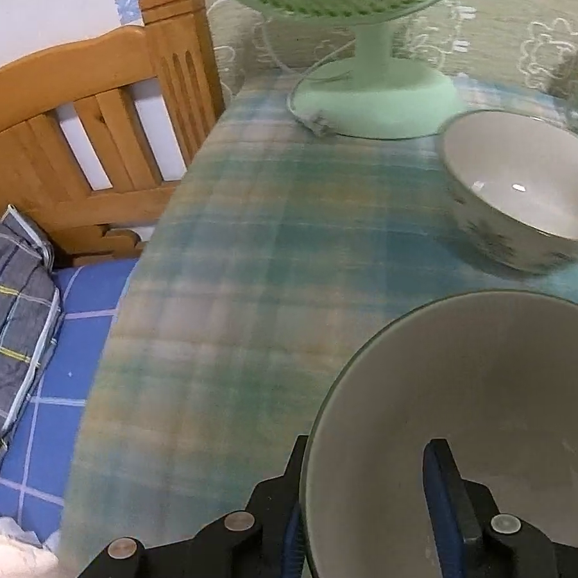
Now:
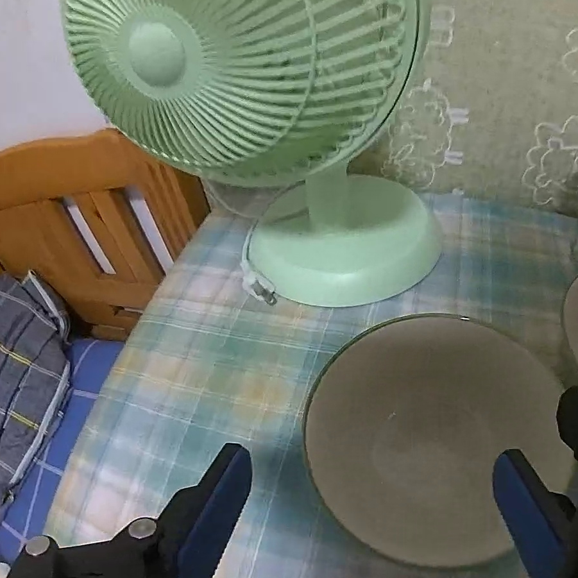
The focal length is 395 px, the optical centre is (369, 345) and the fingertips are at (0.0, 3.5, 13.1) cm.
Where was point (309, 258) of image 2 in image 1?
[358, 104]
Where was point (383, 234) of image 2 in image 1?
[420, 92]
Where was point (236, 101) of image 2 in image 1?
out of view
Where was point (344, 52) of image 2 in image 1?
out of view
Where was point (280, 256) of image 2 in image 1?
[330, 102]
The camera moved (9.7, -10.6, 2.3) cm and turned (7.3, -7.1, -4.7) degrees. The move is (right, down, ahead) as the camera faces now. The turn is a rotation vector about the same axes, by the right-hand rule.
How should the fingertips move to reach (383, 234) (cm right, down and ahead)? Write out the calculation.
Same point in image 1: (420, 92)
Lens distortion: too large to triangulate
Estimated depth ~ 32.0 cm
Right of the camera ~ 1.1 cm
Down from the camera ~ -9.2 cm
From the fingertips = (right, down, depth) - fingertips = (1.1, -9.2, 32.0) - (0.0, 3.5, 13.1) = (1.1, -12.7, 18.9) cm
Between the fingers? no
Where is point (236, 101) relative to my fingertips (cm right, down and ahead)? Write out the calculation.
Same point in image 1: out of view, so can't triangulate
Estimated depth ~ 14.1 cm
Right of the camera ~ -5.8 cm
Down from the camera ~ -10.6 cm
From the fingertips = (right, down, depth) - fingertips = (-5.8, -10.6, 14.1) - (0.0, 3.5, 13.1) = (-5.8, -14.1, 1.0) cm
Between the fingers? no
